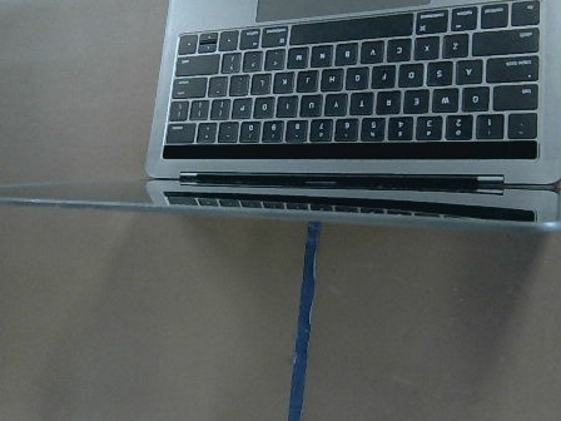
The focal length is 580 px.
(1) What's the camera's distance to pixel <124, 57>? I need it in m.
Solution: Approximately 0.510 m.
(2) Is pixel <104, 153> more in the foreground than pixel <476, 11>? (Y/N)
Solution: N.
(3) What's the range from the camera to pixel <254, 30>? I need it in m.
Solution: About 0.444 m.
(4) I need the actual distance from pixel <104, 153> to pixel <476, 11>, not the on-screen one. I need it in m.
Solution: It comes to 0.318 m.
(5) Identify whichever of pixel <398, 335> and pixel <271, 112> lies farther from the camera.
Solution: Pixel <271, 112> is deeper.
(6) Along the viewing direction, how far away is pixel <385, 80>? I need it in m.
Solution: 0.391 m, roughly.
